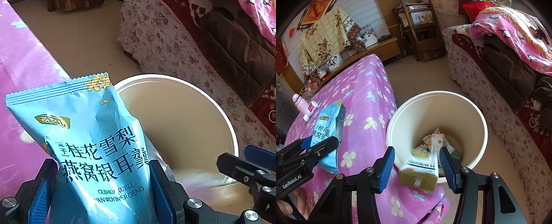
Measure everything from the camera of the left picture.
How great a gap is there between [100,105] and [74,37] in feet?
3.463

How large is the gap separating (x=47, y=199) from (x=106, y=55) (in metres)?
0.974

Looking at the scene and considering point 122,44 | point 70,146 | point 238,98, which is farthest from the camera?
point 122,44

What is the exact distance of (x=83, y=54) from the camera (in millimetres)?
964

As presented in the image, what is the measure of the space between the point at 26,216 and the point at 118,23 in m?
1.313

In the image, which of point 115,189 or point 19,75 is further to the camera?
point 19,75

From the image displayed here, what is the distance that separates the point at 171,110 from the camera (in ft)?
1.503

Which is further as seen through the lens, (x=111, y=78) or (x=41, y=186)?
(x=111, y=78)

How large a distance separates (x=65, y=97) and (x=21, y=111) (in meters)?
0.031

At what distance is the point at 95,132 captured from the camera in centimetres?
11.8

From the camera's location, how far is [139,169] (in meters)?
0.105

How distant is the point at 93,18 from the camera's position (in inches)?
47.67

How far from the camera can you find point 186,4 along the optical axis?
58.3 cm

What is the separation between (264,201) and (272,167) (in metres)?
0.094

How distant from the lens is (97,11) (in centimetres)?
129.0

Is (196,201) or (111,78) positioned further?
(111,78)

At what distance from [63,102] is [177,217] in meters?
0.095

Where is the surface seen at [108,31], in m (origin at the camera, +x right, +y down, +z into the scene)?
(-0.167, -0.489, 1.145)

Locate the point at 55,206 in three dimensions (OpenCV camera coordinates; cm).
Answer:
(-4.3, 5.2, 9.4)

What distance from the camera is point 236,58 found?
0.501 metres

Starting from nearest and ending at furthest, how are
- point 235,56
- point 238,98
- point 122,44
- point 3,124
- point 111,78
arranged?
point 3,124 < point 235,56 < point 238,98 < point 111,78 < point 122,44

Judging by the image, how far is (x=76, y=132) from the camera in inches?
4.51

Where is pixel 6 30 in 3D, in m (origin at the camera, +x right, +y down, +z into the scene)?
(-0.220, -0.146, 0.276)
